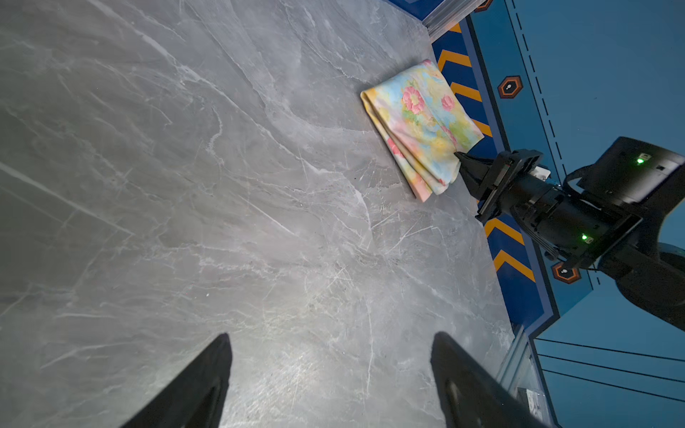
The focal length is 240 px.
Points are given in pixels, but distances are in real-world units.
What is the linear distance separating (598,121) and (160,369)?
719mm

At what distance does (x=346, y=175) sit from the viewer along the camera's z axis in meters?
0.307

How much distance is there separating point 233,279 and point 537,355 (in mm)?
740

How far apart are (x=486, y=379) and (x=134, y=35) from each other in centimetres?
29.4

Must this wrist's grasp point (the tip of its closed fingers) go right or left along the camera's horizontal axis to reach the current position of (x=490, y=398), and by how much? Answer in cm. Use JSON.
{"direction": "right", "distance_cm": 4.4}

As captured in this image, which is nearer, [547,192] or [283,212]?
[283,212]

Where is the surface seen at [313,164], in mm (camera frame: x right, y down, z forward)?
(-23, -49, 277)

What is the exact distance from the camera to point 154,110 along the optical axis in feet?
0.620

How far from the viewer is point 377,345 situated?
11.25 inches

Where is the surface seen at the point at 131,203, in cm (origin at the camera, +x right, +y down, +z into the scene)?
(-14.3, -0.4, 16.9)

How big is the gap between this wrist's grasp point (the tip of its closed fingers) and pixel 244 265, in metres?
0.138

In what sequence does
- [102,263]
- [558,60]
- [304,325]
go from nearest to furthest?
1. [102,263]
2. [304,325]
3. [558,60]

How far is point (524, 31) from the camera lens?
0.497m

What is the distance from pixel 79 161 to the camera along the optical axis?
15.7cm

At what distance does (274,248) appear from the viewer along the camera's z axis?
0.229 m

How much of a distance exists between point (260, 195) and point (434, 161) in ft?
0.933

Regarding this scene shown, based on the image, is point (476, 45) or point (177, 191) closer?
point (177, 191)

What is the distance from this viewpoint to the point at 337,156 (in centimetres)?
30.3

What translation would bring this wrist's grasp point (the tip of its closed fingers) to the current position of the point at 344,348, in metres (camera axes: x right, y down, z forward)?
(0.012, 0.087, 0.161)

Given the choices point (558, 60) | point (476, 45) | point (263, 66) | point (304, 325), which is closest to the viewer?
point (304, 325)

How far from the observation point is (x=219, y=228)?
0.201 meters

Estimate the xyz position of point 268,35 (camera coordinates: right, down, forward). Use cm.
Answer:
(-7.4, -18.5, 27.3)

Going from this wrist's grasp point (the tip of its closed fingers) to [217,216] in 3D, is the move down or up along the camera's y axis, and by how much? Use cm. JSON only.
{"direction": "up", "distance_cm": 4.6}

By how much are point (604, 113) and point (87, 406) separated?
757mm

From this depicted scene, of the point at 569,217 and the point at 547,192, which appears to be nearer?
the point at 569,217

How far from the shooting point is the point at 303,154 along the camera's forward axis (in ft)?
0.890

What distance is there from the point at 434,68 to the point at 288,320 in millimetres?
489
